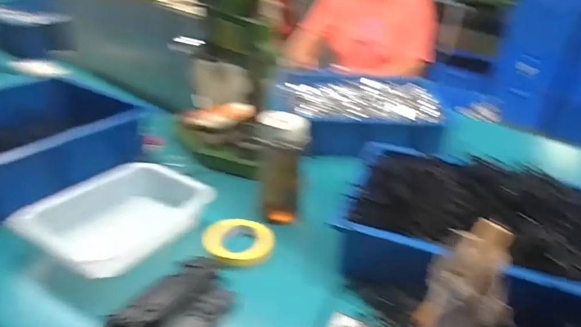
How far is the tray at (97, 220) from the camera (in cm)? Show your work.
Edge pixels: (4, 223), (215, 192)
Actual size: about 35.6 cm
Size in pixels = sqrt((215 - 4)^2 + (223 - 192)^2) = 213 px
Focal length: about 400 px
Distance = focal length * actual size / size in pixels = 400 * 35.6 / 213 = 66.9 cm
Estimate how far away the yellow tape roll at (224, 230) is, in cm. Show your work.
Edge pixels: (201, 242), (274, 242)
Actual size: about 12.6 cm
Size in pixels = 274 - 201 = 73 px
Distance = focal length * actual size / size in pixels = 400 * 12.6 / 73 = 69.0 cm
